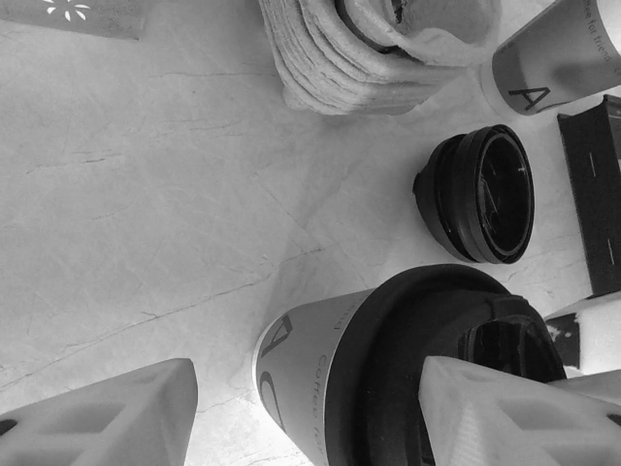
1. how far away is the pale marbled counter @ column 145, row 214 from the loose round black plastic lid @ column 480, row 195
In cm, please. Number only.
18.7
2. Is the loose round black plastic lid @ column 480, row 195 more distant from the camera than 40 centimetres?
no
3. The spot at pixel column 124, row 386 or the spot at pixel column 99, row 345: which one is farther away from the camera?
spot at pixel column 99, row 345
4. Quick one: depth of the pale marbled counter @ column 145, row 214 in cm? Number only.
18.7
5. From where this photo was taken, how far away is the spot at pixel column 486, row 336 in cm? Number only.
12.0
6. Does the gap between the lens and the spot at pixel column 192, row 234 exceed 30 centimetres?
no
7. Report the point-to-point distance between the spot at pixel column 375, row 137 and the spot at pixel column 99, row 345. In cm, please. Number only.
20.3
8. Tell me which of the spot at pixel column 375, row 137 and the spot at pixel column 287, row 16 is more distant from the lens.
spot at pixel column 375, row 137
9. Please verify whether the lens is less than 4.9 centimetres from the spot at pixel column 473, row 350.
no
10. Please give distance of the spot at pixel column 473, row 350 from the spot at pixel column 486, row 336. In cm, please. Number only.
0.7
